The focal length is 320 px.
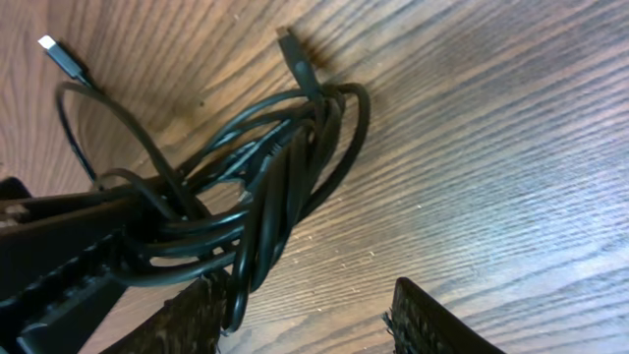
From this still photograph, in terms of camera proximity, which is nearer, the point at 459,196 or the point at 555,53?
the point at 555,53

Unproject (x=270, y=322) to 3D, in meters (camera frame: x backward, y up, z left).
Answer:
(-0.253, -0.117, 0.033)

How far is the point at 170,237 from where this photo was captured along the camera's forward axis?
0.129m

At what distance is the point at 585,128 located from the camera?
0.402 ft

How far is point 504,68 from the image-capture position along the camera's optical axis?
0.409 feet

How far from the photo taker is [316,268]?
20.9 centimetres

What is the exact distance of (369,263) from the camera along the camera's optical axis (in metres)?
0.190

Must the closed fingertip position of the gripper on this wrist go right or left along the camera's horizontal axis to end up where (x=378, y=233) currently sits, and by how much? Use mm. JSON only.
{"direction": "right", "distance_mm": 38}

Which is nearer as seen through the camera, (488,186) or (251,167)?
(488,186)

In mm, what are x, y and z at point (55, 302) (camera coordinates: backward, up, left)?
(-103, -42, 84)

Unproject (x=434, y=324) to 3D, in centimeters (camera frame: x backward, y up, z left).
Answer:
(-6.6, -3.1, -2.5)

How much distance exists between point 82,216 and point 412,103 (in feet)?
0.454

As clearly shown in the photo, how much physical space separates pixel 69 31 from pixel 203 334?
0.231 meters

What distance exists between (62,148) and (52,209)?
178 millimetres

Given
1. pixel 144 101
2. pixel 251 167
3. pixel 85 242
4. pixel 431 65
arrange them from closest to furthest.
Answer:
pixel 85 242
pixel 431 65
pixel 251 167
pixel 144 101

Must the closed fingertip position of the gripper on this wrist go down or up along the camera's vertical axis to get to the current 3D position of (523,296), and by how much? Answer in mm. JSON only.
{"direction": "down", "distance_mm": 27}

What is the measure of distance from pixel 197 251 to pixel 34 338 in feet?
0.171

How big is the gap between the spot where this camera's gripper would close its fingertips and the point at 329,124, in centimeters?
6.5

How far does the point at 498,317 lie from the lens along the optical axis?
17.0 cm

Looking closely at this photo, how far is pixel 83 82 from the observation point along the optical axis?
0.728 ft

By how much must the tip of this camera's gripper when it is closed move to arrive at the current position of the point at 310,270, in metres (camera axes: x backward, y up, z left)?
(-0.117, -0.029, 0.001)

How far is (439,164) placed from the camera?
150 millimetres

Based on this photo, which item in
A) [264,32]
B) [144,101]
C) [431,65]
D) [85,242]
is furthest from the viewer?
[144,101]

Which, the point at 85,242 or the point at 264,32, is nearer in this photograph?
the point at 85,242

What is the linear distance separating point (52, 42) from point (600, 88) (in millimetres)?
309

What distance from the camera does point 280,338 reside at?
25.7cm

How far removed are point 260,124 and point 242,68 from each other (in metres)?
0.031
